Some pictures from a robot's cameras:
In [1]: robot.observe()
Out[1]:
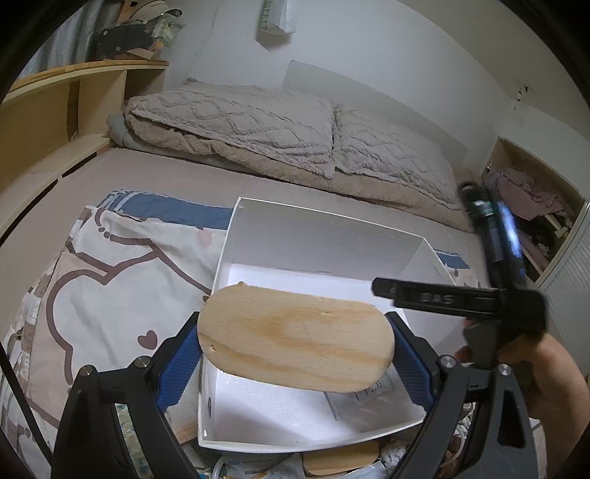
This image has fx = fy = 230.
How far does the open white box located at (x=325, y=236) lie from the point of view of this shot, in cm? 32.1 cm
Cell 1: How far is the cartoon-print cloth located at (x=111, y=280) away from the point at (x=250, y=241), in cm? 21.1 cm
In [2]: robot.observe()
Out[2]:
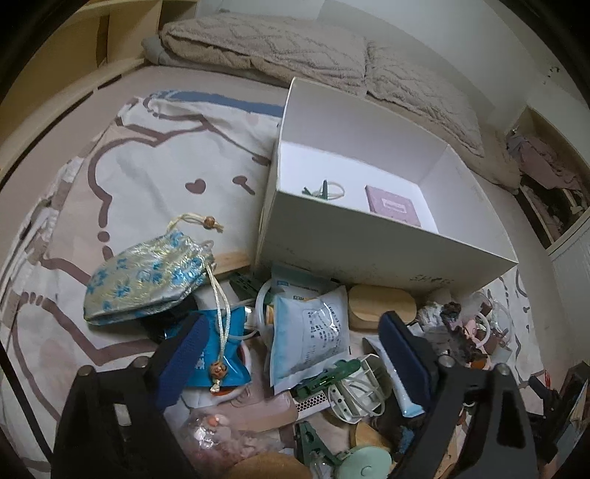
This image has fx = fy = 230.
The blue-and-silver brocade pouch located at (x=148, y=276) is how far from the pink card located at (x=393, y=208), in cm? 32.9 cm
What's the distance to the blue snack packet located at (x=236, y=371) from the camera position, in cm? 12.5 cm
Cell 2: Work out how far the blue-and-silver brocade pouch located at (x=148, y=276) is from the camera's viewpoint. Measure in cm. 13.3 cm
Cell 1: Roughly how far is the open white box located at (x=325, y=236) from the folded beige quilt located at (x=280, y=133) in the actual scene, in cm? 47.3 cm
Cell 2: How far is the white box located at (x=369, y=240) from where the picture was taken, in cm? 14.9 cm
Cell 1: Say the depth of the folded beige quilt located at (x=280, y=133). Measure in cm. 63.2 cm
